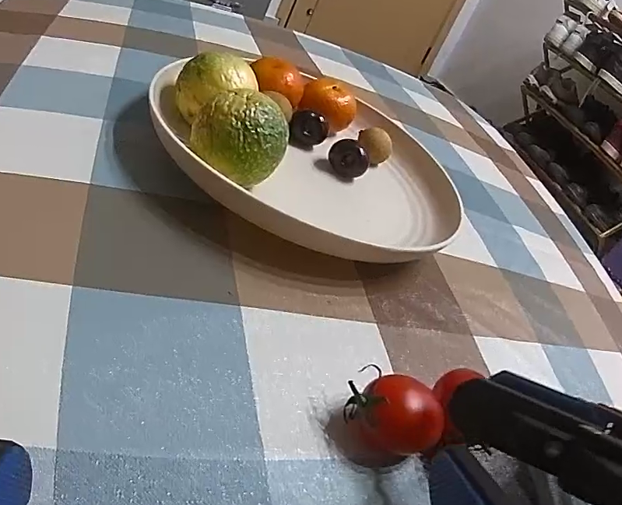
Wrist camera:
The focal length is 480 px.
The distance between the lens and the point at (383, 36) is 316.9 centimeters.
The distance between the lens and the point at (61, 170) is 25.1 centimeters.
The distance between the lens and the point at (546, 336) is 35.9 centimeters.
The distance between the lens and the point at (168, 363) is 19.1 centimeters.
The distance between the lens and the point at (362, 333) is 25.9 centimeters.
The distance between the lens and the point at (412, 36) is 322.0 centimeters.
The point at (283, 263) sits 27.3 centimeters from the camera.
